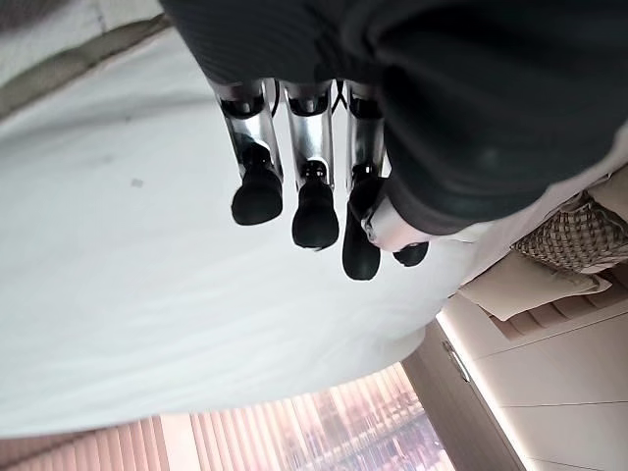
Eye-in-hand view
the point at x=596, y=426 vs the point at x=114, y=237, which is further away
Answer:
point at x=596, y=426
Calculate the distance from the point at x=114, y=237 to the point at x=533, y=352. In centimetres, please. Number only.
Answer:
184
How far is the point at x=377, y=227 from where the picture was taken? In centimetres, please. Number only.
Answer:
10
Does the camera see the point at x=150, y=284 from a shorter distance than the point at x=443, y=387? True or false?
Answer:
true
How far is it from the point at x=596, y=426 over to the point at x=150, y=284? In centimetres, please. Number only.
Answer:
186
From where the camera sits, does the point at x=458, y=399 lie nearer than the point at x=533, y=352? True or false?
Answer:
false
dist the point at x=377, y=227 to the point at x=443, y=387? In centimetres, please. Number only.
Answer:
216
